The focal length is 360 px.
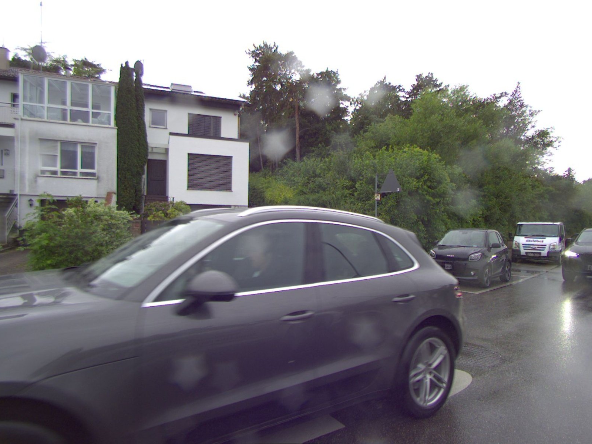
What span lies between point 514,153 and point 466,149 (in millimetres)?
4058

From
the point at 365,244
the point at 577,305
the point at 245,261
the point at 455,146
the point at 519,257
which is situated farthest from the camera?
the point at 455,146

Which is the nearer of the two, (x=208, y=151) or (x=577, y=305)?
(x=577, y=305)

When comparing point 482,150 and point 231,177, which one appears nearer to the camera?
point 231,177

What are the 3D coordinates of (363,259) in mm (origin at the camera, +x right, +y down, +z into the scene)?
(495, 268, 2693)

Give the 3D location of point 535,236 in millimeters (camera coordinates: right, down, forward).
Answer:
(11314, 675, 17358)

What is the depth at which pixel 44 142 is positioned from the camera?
16.2m

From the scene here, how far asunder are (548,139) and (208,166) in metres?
28.3

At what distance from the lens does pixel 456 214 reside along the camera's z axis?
16661mm

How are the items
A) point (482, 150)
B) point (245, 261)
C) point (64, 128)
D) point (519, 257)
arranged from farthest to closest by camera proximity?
point (482, 150)
point (519, 257)
point (64, 128)
point (245, 261)

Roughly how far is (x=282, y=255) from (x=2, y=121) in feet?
72.7

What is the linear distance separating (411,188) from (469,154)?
9682 millimetres

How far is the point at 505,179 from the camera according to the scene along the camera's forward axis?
71.2 feet

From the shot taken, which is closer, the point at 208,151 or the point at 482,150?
the point at 208,151

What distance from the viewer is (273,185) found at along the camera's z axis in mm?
22938

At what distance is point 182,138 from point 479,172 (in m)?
17.8

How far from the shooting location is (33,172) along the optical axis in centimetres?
1596

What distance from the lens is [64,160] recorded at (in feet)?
73.1

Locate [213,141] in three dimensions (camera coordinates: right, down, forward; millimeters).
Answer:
(-4266, -4010, 18781)

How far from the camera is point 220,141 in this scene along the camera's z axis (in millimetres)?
18934

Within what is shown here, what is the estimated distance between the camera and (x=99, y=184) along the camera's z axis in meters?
16.9

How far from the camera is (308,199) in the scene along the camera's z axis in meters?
12.7

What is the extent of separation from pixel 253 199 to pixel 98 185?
52.1 ft
